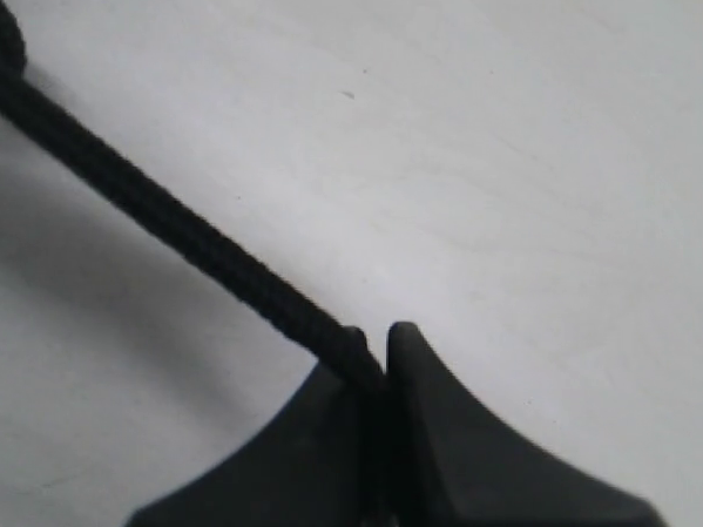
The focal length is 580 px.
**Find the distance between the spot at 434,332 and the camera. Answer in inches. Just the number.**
7.6

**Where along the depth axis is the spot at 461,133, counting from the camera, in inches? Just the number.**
7.3

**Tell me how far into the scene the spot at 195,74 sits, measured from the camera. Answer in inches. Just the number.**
6.0

